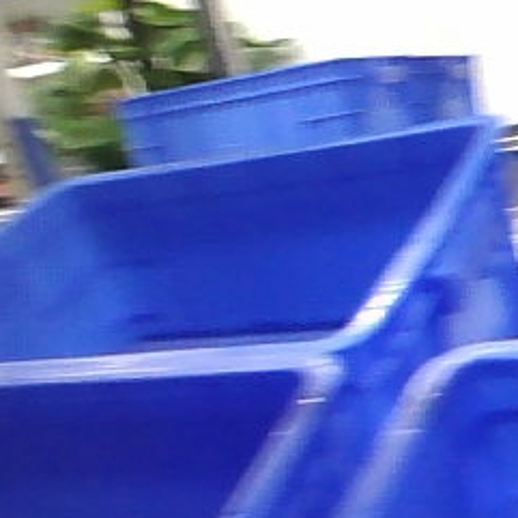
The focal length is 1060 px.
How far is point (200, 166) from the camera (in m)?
0.866
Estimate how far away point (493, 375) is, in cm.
48.0
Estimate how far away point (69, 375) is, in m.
0.580
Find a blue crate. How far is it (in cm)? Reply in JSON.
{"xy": [301, 106], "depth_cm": 160.5}
